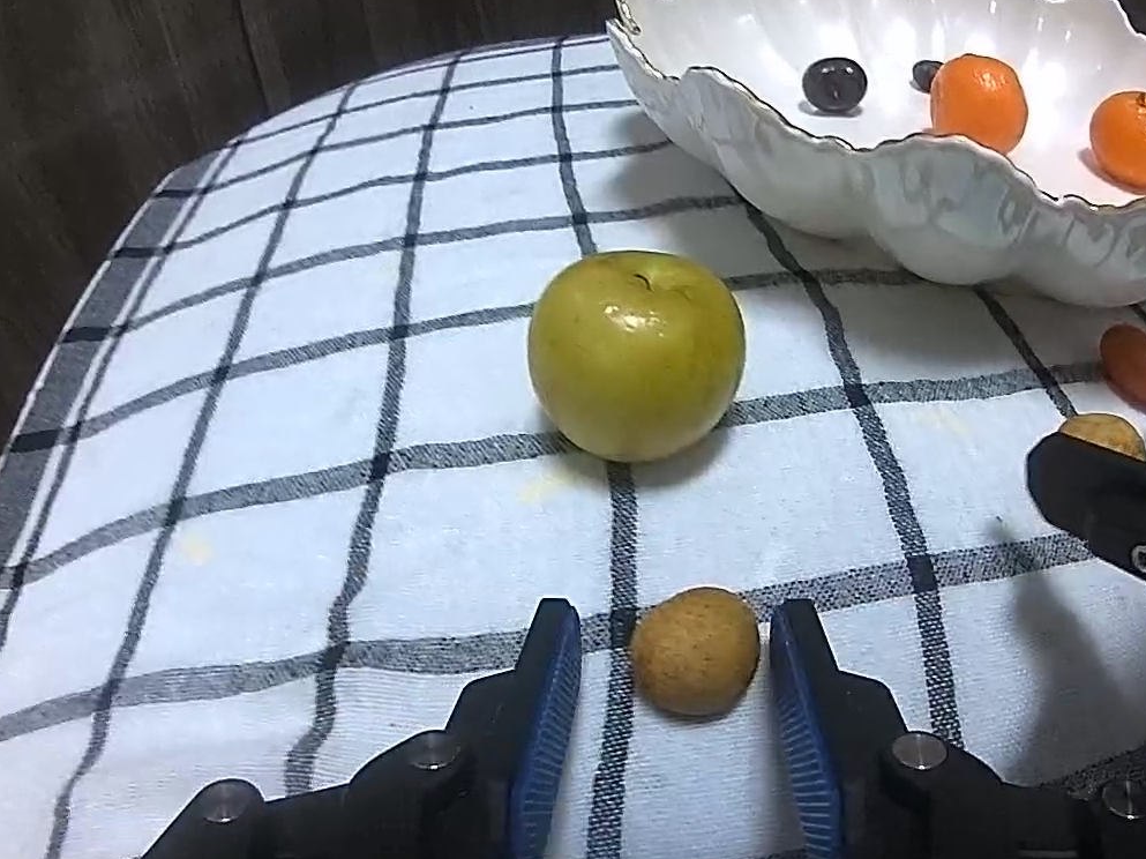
Would rotating the camera to the right push the checked cloth at pixel (279, 462) further from the centre of view?
yes
If this picture were projected onto a translucent screen, which side would the checked cloth at pixel (279, 462) be on for someone watching from behind it: right or left?
right
